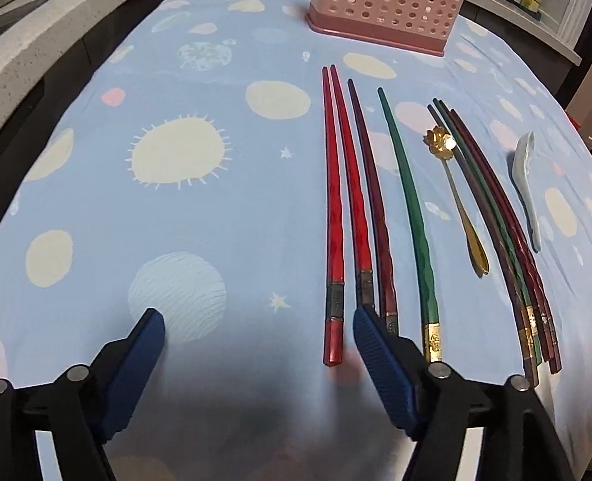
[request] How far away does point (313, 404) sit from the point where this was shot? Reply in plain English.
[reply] As far as I can tell, point (313, 404) is 123 mm from the camera.
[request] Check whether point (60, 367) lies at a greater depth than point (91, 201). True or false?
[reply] False
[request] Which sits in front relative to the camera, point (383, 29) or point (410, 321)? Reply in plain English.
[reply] In the comparison between point (383, 29) and point (410, 321), the closer to the camera is point (410, 321).
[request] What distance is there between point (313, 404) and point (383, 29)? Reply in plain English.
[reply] Measured in 3D, the distance from point (313, 404) to point (383, 29) is 369 mm.
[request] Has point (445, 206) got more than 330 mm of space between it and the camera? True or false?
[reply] False
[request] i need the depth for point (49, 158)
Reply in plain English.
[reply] The distance from the camera to point (49, 158) is 161 mm.
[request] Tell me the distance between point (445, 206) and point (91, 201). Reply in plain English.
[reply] The 3D distance between point (445, 206) and point (91, 201) comes to 224 mm.
